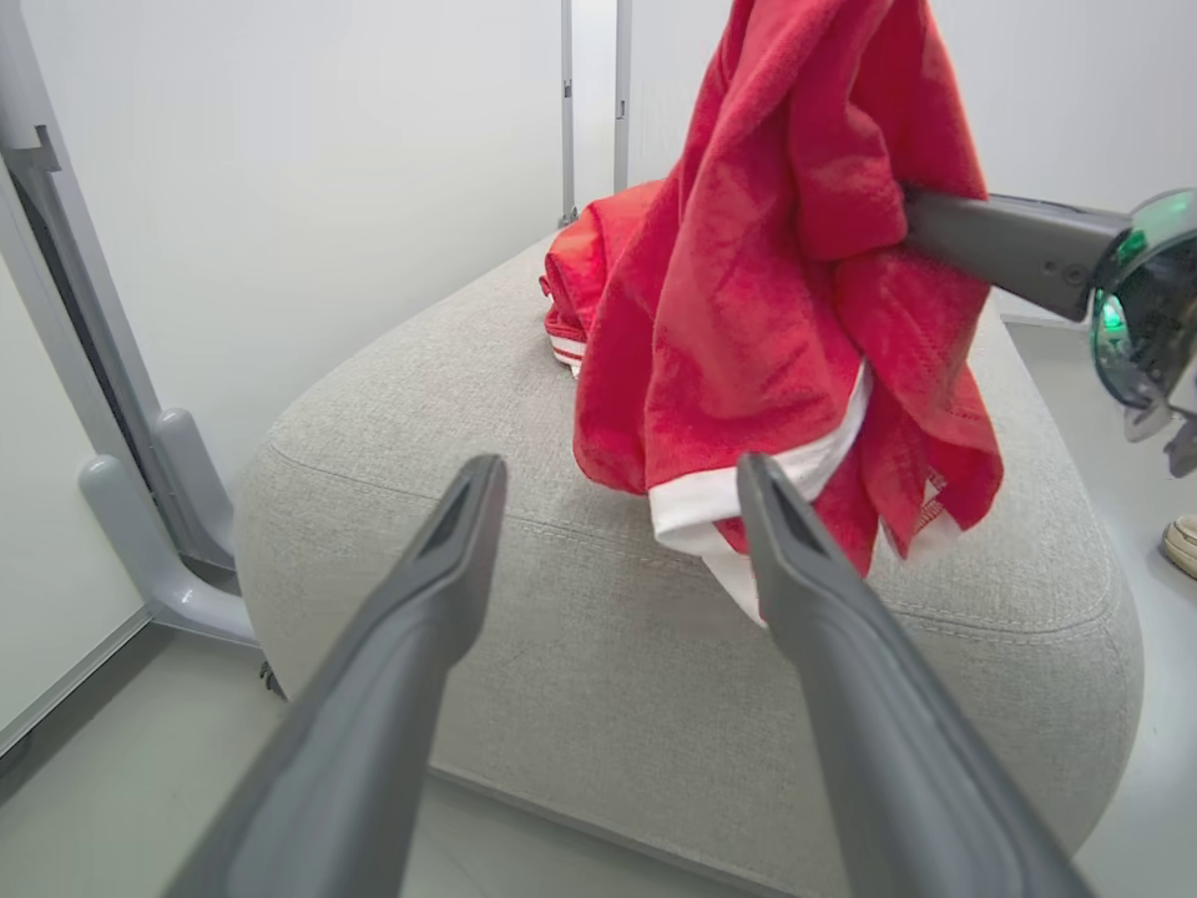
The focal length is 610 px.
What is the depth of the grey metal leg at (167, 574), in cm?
54.3
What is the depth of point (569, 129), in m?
1.35
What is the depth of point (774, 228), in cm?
16.4
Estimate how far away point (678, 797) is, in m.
0.34
